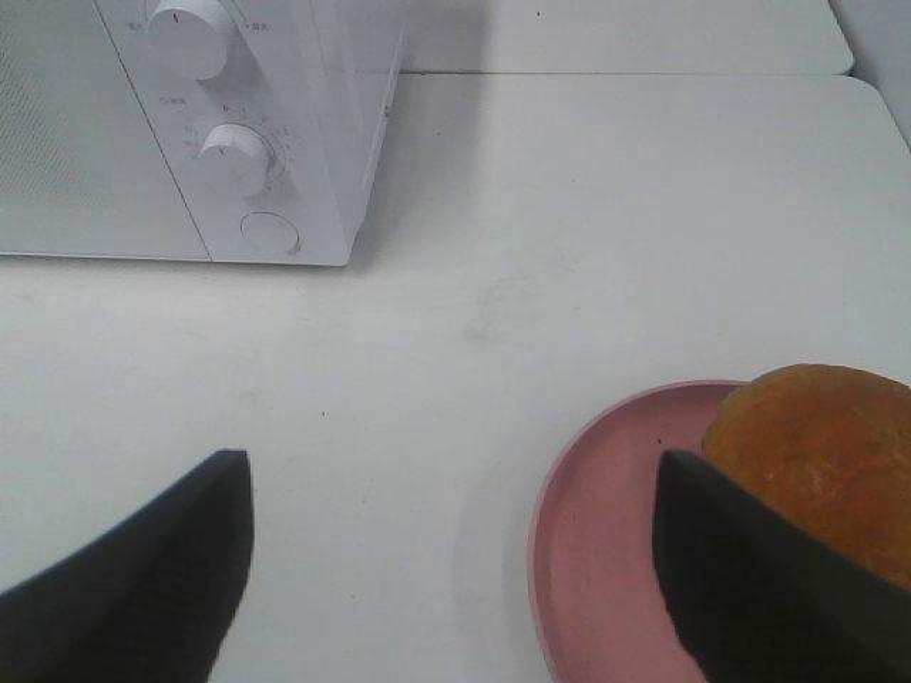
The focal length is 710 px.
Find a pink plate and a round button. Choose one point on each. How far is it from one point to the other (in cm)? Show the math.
Pink plate: pixel (605, 629), depth ≈ 32.6 cm
Round button: pixel (191, 32), depth ≈ 32.0 cm
Difference across the image ≈ 32.7 cm
Depth difference = 32.6 - 32.0 = 0.6 cm
Straight-line distance = sqrt(difference across the image^2 + depth difference^2) = sqrt(32.7^2 + 0.6^2) = 32.7 cm
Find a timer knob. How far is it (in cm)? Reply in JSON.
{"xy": [235, 157], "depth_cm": 37.4}
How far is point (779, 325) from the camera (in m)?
0.438
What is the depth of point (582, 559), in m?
0.347
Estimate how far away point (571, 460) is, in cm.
35.8
